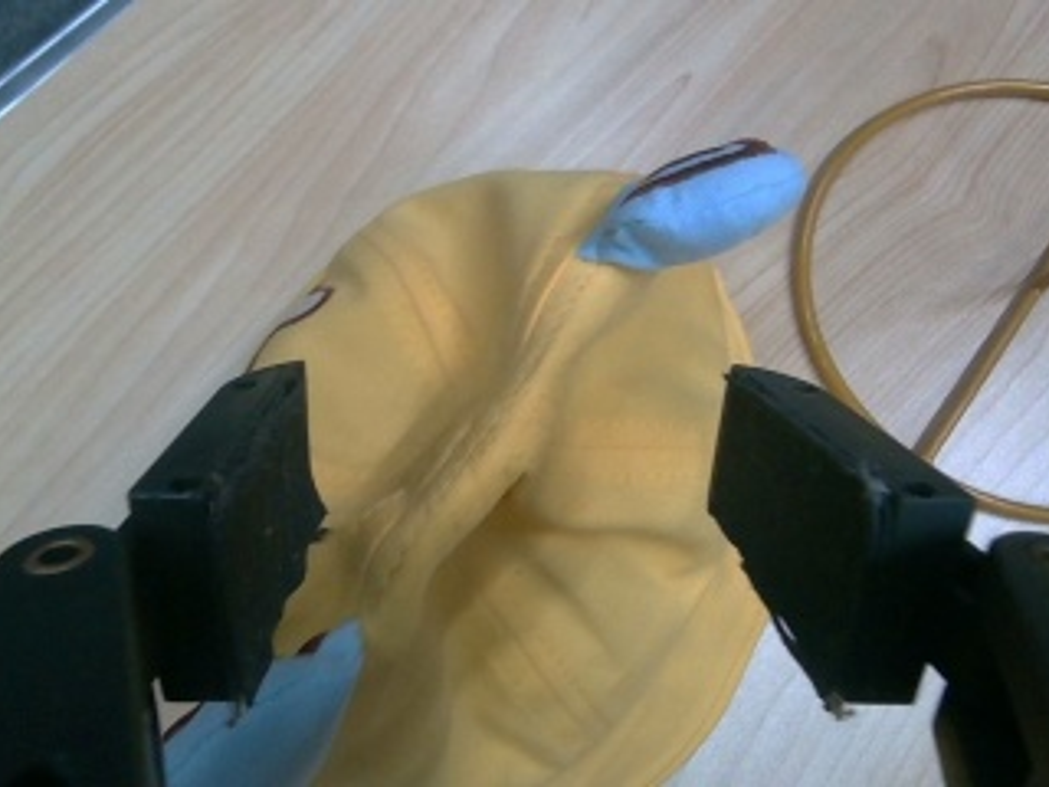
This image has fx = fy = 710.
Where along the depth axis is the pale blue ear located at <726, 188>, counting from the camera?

roughly 118 mm

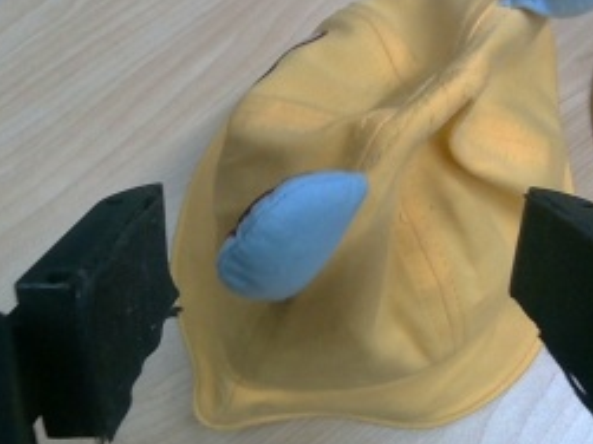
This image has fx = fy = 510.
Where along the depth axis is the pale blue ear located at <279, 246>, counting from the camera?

roughly 117 mm

